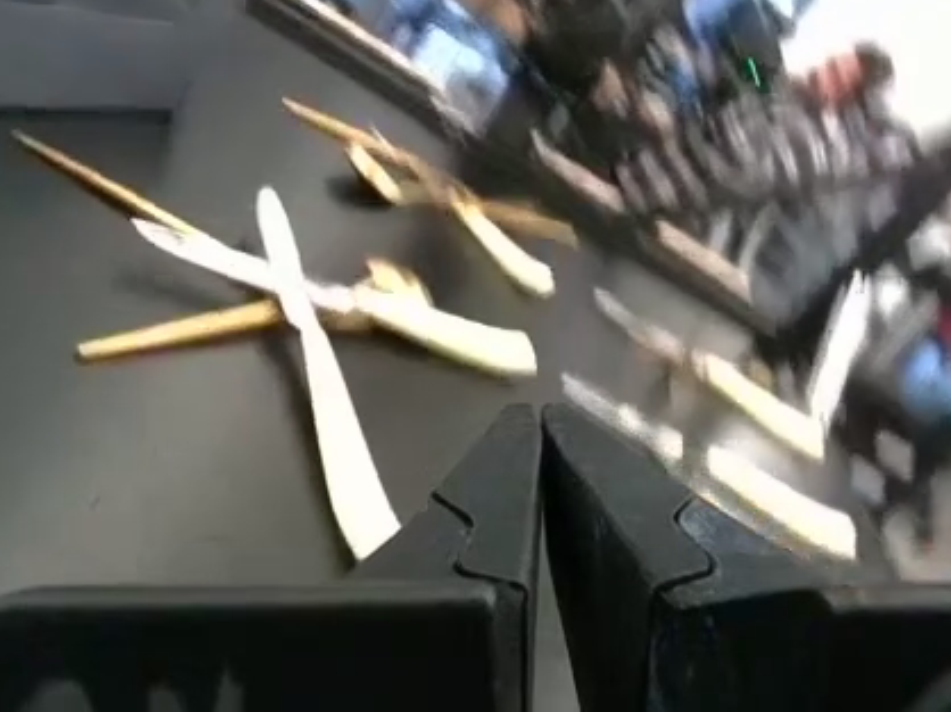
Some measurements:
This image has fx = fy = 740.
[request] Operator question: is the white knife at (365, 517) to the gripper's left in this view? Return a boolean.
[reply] true
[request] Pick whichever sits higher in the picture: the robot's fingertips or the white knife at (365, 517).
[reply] the robot's fingertips
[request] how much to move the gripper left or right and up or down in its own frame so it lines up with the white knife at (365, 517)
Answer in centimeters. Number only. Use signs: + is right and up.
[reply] [-5, -11]
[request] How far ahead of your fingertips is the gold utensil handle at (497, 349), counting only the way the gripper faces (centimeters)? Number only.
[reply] 28
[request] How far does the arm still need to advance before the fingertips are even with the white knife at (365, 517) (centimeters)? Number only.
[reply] 13
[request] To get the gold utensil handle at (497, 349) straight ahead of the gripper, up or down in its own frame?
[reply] down
